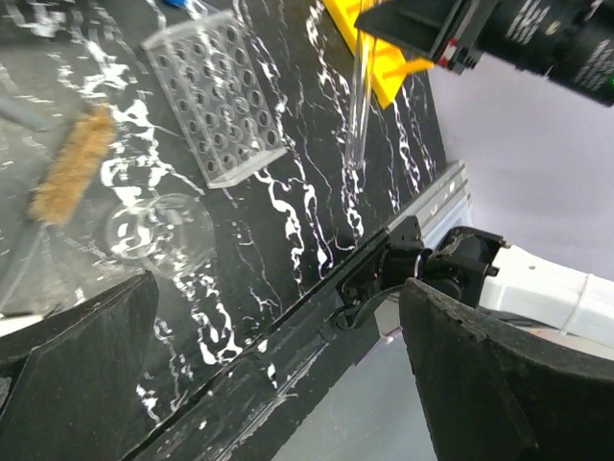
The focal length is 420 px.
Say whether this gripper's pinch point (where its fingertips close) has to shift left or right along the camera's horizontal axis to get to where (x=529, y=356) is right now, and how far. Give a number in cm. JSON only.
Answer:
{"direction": "right", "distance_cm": 5.3}

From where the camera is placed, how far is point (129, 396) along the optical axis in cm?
12.2

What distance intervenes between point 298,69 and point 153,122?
0.19 metres

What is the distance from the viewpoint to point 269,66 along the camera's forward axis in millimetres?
427

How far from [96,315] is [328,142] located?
0.42m

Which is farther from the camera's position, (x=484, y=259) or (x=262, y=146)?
(x=484, y=259)

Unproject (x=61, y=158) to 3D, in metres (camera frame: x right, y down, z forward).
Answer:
(-0.167, -0.049, 0.272)

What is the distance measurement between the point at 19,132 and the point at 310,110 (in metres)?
0.29

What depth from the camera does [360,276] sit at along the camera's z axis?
533mm

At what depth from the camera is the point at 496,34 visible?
31.0cm

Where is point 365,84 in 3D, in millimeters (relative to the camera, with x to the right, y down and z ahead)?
(74, -189, 542)

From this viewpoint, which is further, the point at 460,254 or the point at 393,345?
the point at 393,345

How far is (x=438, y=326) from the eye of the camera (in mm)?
115

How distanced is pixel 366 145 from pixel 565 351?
489mm

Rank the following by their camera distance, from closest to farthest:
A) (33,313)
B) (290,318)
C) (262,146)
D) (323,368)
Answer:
(33,313) → (262,146) → (290,318) → (323,368)

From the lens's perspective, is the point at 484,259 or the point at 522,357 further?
the point at 484,259

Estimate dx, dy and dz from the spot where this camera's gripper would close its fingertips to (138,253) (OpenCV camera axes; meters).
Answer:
(-0.125, -0.001, 0.180)

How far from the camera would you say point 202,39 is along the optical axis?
1.211 ft

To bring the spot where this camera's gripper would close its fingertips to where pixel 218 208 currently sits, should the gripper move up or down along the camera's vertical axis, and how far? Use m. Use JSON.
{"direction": "up", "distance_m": 0.039}

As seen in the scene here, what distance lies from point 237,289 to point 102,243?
138 mm

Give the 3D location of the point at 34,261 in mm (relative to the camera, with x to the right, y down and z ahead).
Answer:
(-189, 22, 273)

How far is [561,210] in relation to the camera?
69.1 centimetres

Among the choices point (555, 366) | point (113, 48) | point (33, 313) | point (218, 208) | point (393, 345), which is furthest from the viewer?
point (393, 345)

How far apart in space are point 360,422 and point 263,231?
12.04 inches

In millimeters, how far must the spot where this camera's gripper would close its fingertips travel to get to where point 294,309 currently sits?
323

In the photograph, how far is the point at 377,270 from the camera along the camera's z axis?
1.818 ft

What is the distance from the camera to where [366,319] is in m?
0.56
